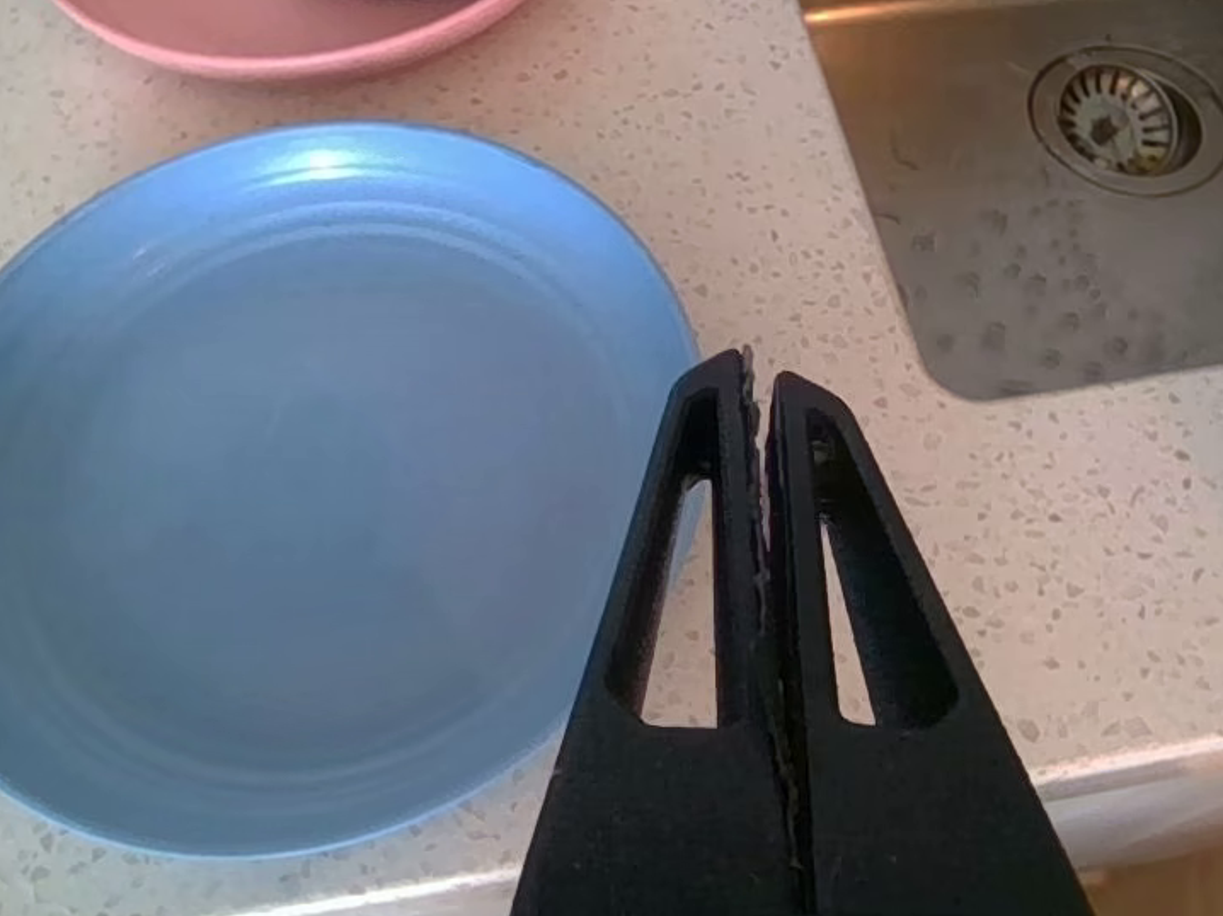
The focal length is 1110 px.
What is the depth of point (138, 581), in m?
0.285
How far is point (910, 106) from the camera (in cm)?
67.1
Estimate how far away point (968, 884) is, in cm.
7.6
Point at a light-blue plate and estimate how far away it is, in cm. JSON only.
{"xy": [285, 414], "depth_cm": 30.7}
